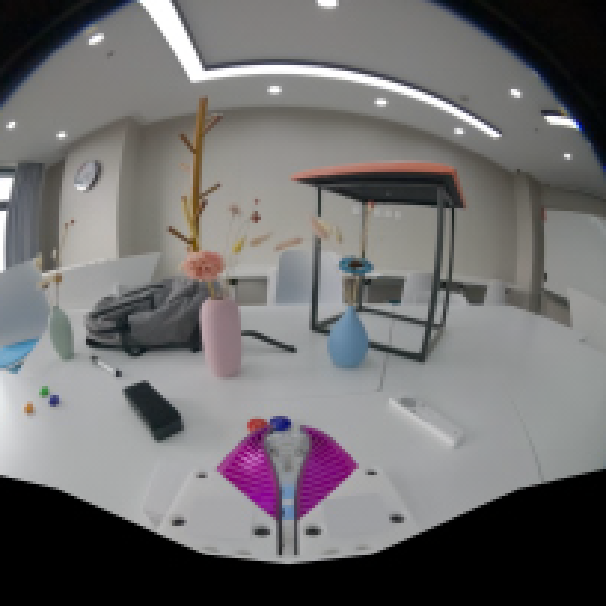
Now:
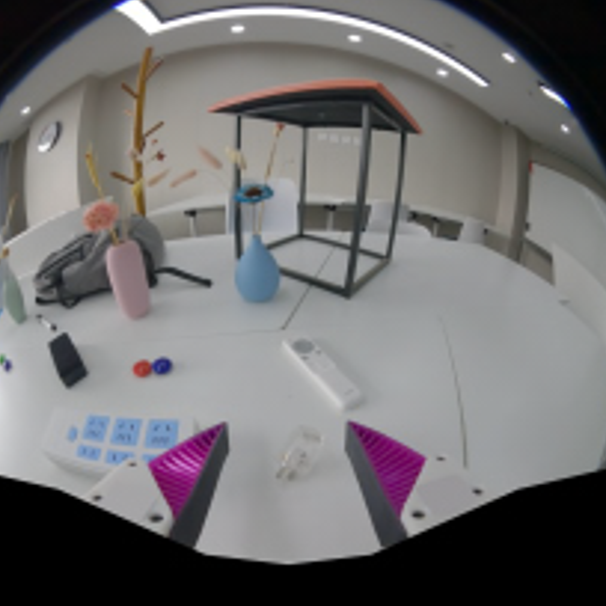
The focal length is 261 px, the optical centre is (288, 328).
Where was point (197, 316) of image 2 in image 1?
[294, 378]
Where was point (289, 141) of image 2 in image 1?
[325, 214]
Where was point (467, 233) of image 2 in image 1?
[492, 295]
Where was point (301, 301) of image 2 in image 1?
[385, 366]
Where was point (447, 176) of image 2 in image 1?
[469, 241]
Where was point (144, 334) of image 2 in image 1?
[242, 392]
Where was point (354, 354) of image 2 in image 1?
[446, 407]
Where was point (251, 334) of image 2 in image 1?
[354, 395]
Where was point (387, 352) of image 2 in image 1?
[468, 402]
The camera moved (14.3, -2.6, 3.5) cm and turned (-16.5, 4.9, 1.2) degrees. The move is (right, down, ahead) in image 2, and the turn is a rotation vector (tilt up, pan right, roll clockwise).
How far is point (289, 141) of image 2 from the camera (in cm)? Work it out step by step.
Same point in image 1: (325, 214)
Lens distortion: too large to triangulate
Estimated depth ≈ 212.4 cm
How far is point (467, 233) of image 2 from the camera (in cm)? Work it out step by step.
Same point in image 1: (492, 295)
Lens distortion: too large to triangulate
Estimated depth ≈ 222.5 cm
